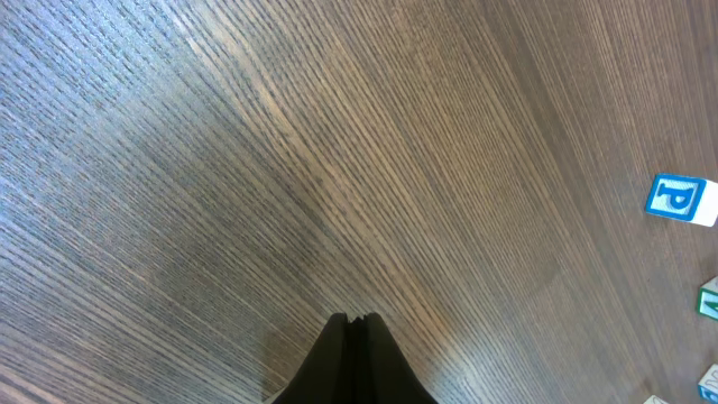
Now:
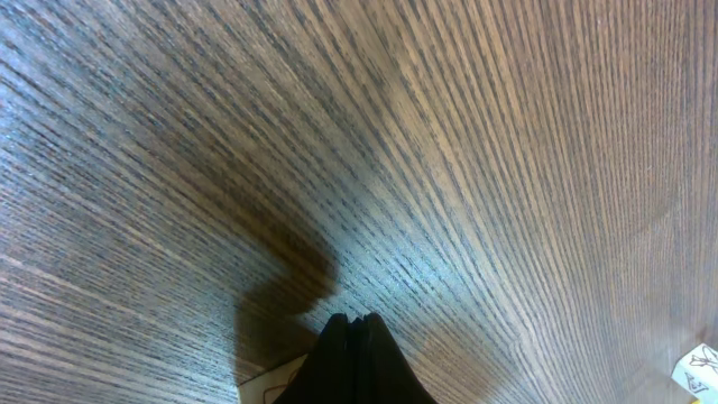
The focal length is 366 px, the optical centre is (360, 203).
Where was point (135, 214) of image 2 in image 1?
[230, 281]
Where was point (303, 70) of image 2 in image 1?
[308, 211]
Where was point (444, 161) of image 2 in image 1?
[384, 249]
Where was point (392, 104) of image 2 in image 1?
[351, 222]
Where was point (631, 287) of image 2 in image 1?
[549, 335]
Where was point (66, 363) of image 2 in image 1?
[185, 363]
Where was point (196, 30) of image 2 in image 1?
[264, 200]
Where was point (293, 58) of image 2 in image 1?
[304, 207]
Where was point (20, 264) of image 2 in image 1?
[179, 305]
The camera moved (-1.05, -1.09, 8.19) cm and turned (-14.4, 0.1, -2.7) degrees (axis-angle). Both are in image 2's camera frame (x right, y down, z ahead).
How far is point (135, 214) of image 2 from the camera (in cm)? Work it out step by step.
In image 1: (230, 281)
Lens distortion: small
Without the rotation = (230, 281) rotated by (14.4, -0.1, 2.7) degrees = (230, 182)
Parallax in x = 230 - 135 = 95 px
Pixels from centre = 230 - 360 = -130 px
Depth = (focal length * move right - pixels from centre * move ahead) / parallax = (366 * (-1.05) - (-130) * 8.19) / 95 = (-384.3 - (-1064.7)) / 95 = 680.4 / 95 = 7.2 cm
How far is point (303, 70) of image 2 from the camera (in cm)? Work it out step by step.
In image 1: (308, 211)
Lens distortion: small
Without the rotation = (308, 211) rotated by (14.4, -0.1, 2.7) degrees = (308, 115)
Parallax in y = 115 - 70 = 45 px
Pixels from centre = 115 - 203 = -88 px
Depth = (focal length * move down - pixels from centre * move ahead) / parallax = (366 * (-1.09) - (-88) * 8.19) / 45 = (-398.94 - (-720.72)) / 45 = 321.78 / 45 = 7.2 cm
